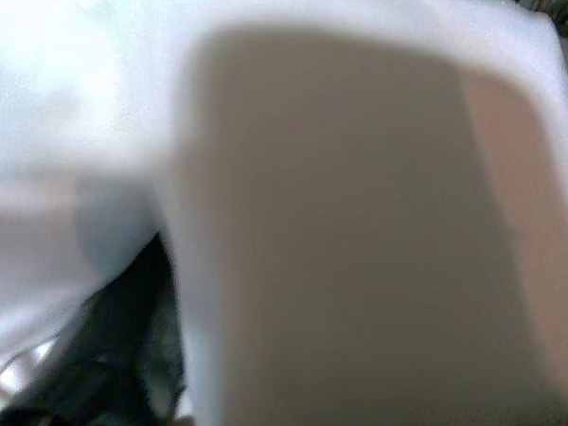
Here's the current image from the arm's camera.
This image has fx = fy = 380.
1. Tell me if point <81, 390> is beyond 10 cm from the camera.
no
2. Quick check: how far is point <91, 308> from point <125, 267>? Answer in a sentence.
The distance is about 1.1 cm.
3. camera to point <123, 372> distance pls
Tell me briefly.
About 7.4 cm.
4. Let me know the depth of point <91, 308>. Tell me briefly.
Somewhere near 6.6 cm.
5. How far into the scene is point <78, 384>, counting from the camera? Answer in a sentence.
The camera is 7.0 cm from point <78, 384>.
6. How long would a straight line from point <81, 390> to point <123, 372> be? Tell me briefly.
~0.7 cm
